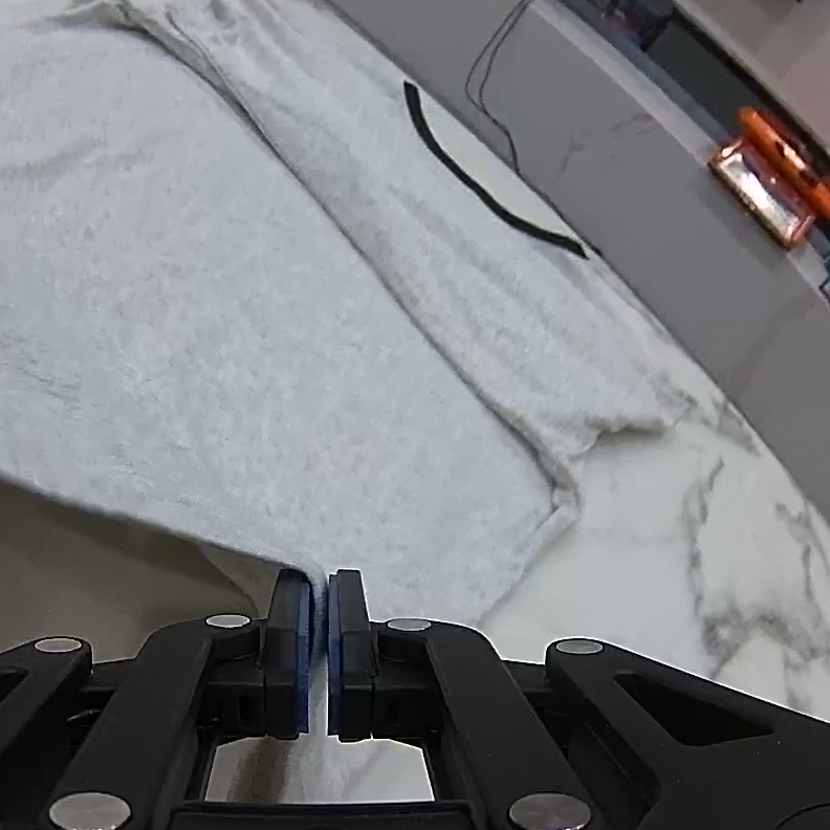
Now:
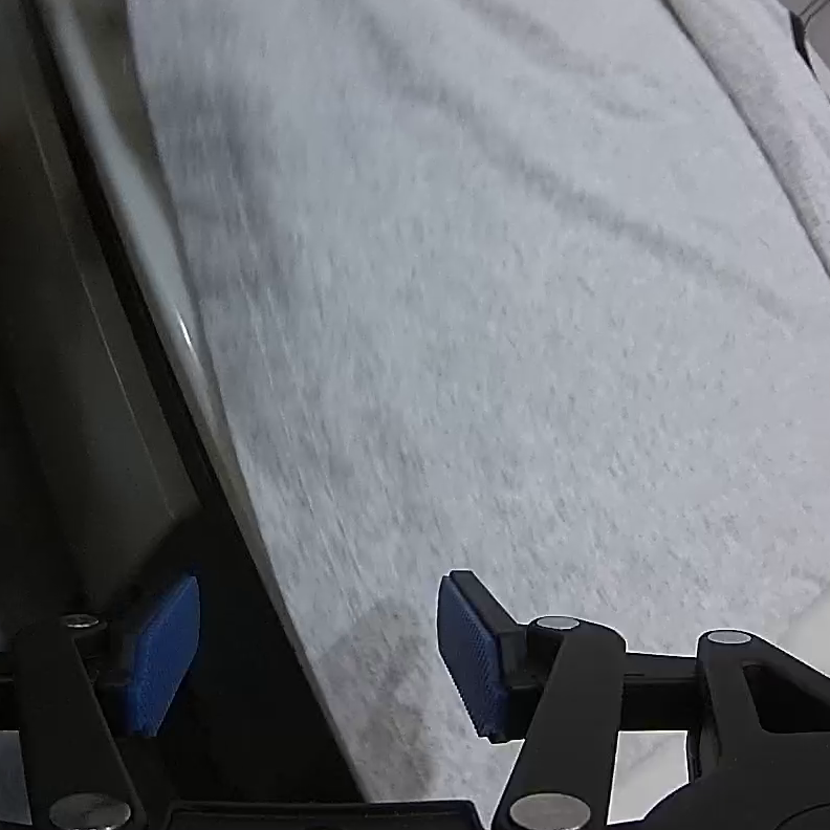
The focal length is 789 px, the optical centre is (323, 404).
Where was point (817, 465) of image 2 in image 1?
[417, 537]
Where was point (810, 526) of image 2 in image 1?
[411, 595]
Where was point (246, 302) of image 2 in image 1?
out of view
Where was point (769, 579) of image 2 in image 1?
hidden
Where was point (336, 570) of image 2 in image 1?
out of view
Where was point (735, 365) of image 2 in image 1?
[306, 474]
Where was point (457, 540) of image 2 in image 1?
hidden
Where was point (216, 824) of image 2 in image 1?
on the gripper
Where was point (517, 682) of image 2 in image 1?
on the gripper
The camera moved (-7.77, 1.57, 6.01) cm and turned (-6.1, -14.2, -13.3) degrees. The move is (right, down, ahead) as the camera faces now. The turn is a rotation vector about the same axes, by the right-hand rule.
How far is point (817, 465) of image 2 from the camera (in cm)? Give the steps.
Same point in image 1: (417, 537)
Lens distortion: too large to triangulate
Estimated depth ~ 25.5 cm
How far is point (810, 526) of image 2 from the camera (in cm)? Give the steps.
Same point in image 1: (411, 595)
Lens distortion: too large to triangulate
Estimated depth ~ 23.9 cm
